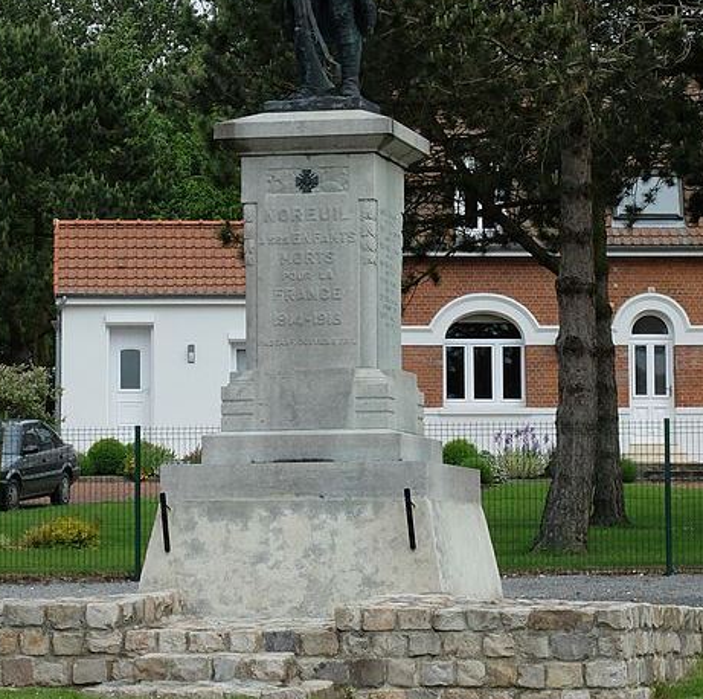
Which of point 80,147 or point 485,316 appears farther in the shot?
point 80,147

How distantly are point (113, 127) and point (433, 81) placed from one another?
32420 millimetres

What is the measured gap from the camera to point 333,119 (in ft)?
49.9

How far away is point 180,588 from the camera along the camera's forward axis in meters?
14.7

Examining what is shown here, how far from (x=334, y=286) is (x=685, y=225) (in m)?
31.3

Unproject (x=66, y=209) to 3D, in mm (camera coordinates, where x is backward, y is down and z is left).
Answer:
(-53109, -3710, 7581)

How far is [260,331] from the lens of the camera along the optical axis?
49.9ft

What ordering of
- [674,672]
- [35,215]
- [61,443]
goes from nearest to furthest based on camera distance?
[674,672] < [61,443] < [35,215]

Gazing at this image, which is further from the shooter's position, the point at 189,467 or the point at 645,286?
the point at 645,286

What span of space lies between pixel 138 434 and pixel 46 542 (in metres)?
3.69

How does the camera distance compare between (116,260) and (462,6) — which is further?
(116,260)

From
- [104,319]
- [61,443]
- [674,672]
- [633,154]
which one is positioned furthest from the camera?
[104,319]

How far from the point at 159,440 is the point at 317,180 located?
2441 centimetres

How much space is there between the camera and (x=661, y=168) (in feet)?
95.1

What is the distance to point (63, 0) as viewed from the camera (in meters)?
74.4

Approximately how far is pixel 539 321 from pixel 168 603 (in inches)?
1222

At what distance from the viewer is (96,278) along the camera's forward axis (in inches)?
1736

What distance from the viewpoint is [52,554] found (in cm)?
2537

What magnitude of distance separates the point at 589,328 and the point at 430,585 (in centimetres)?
1213

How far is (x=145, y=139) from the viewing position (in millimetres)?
55928

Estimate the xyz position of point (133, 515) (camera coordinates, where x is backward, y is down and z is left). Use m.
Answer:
(-27.02, 2.24, 2.95)

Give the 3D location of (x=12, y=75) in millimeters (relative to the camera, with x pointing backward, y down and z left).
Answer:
(-54542, -7474, 9243)

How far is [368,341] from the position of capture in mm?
15070
